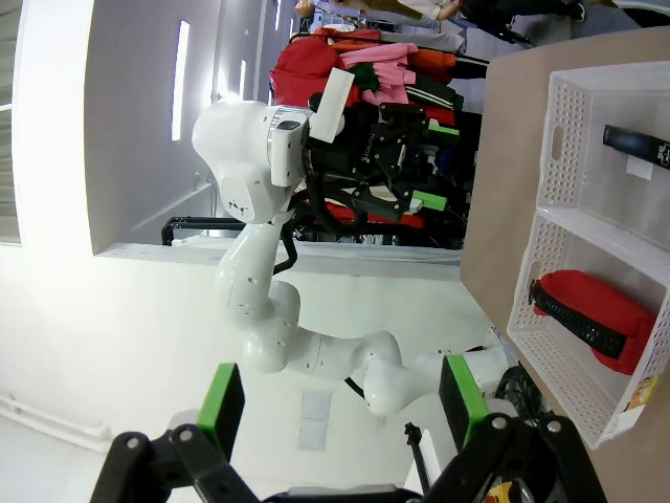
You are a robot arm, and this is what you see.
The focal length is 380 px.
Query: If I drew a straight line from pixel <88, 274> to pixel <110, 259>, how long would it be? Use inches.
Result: about 8.3 in
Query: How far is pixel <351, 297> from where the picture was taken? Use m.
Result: about 1.871 m
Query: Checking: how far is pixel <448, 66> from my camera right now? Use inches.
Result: about 66.1 in
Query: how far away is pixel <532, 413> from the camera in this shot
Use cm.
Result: about 75.4 cm
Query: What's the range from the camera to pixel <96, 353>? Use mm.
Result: about 2094 mm
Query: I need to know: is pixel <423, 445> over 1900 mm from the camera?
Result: no
